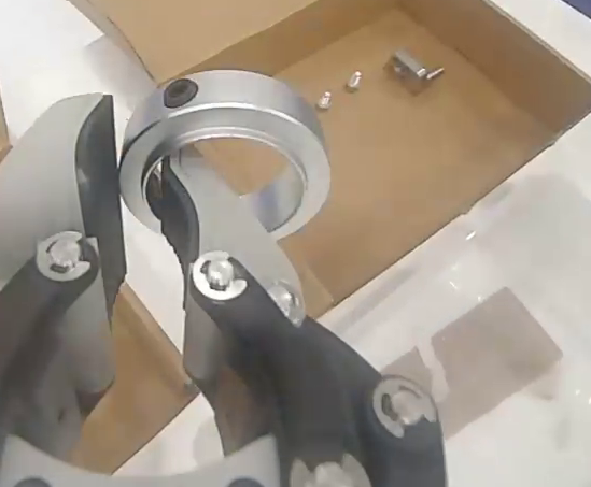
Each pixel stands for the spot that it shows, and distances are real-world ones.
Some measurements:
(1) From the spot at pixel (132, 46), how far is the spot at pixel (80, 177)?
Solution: Around 14 in.
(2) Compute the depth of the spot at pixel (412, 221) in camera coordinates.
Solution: 19 in from the camera.
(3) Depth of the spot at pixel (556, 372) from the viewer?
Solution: Somewhere near 18 in.
